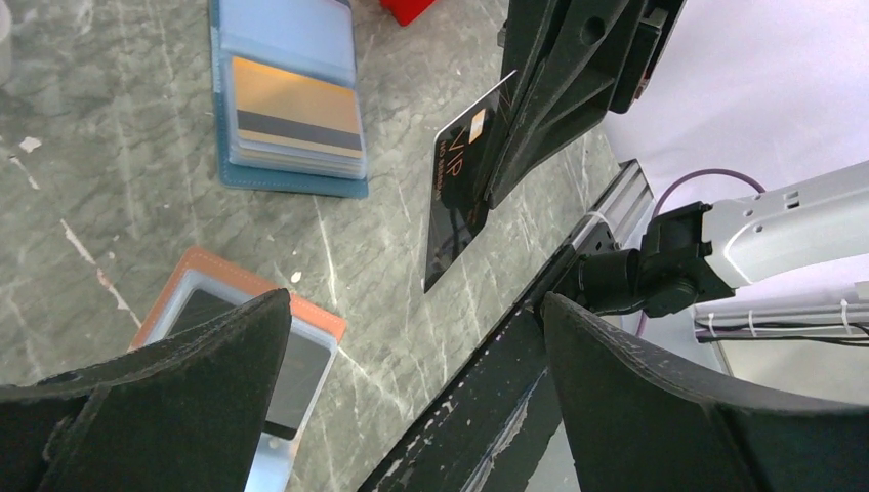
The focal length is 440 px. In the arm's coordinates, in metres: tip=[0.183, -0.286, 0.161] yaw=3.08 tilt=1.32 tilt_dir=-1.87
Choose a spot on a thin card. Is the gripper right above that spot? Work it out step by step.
Thin card: pixel (460, 174)
Going straight down, the gripper lands at: (250, 341)
Offset right in the image ≈ 0.011 m
Offset up in the image ≈ 0.048 m
Image right, in the arm's axes = (cos(yaw), sin(yaw)) = (cos(3.08), sin(3.08)) = (-0.998, 0.062)
Image up, in the arm's axes = (-sin(yaw), cos(yaw)) = (-0.062, -0.998)
Move = offset right * image right + offset up * image up = 0.011 * (-0.998, 0.062) + 0.048 * (-0.062, -0.998) = (-0.014, -0.047) m
Goal = tip + move = (0.183, -0.286) + (-0.014, -0.047) = (0.169, -0.333) m
Distance to move = sqrt((-0.014)^2 + (-0.047)^2) = 0.049 m
Lined up (within 0.02 m)? 0.049 >= 0.02, so no
